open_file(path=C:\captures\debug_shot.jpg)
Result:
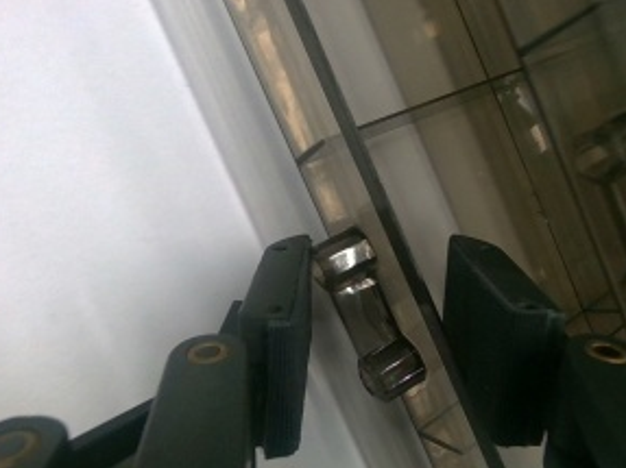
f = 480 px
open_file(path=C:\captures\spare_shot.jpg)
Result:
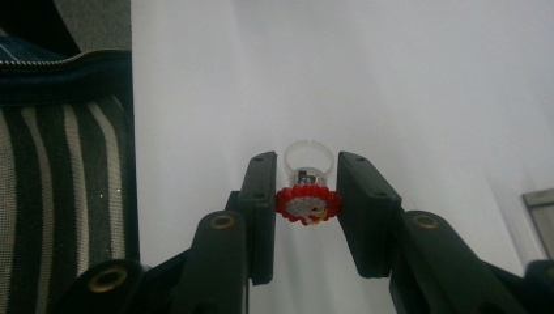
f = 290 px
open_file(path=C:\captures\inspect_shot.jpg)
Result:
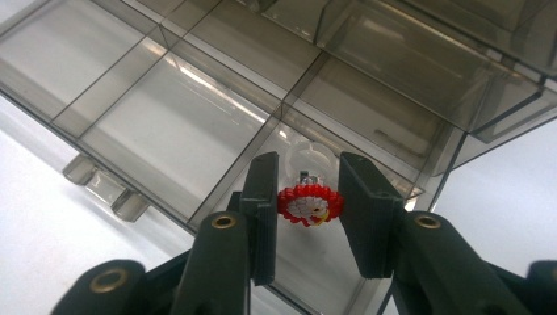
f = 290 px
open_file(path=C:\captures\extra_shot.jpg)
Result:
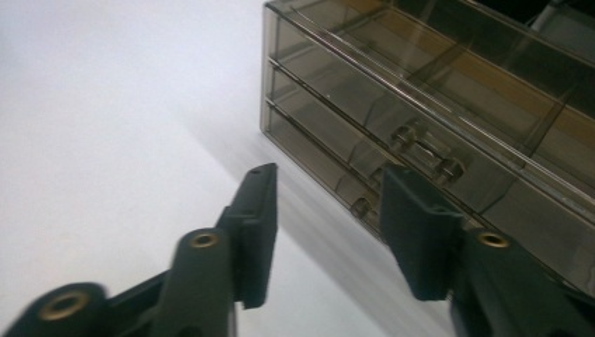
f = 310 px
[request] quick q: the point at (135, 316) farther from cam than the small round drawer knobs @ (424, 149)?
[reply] Nope.
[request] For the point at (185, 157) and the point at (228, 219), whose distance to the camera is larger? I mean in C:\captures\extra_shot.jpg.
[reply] I think the point at (185, 157).
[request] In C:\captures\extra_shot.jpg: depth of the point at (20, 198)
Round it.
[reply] It's about 8 inches away.
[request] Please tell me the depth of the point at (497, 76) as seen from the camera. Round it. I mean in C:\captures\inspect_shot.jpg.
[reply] About 3 inches from the camera.
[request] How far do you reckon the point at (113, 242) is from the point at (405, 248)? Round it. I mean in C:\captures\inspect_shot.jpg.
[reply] Just about 4 inches.
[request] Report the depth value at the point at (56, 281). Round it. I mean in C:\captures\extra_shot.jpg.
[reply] Estimated at 7 inches.
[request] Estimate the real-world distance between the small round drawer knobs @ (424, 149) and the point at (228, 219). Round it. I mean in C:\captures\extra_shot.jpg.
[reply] Best guess: 4 inches.
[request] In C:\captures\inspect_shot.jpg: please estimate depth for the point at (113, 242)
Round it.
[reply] Its depth is about 5 inches.
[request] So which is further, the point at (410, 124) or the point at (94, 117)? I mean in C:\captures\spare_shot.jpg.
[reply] Looks like the point at (94, 117).
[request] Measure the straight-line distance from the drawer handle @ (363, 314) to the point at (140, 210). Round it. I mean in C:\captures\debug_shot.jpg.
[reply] That's roughly 2 inches.
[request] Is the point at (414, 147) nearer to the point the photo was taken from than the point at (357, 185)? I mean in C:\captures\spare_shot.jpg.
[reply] Nope.
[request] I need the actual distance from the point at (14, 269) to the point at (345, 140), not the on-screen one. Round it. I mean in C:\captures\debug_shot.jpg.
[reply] Somewhere around 3 inches.
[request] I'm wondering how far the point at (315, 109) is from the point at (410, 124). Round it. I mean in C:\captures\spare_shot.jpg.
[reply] They're about 2 inches apart.
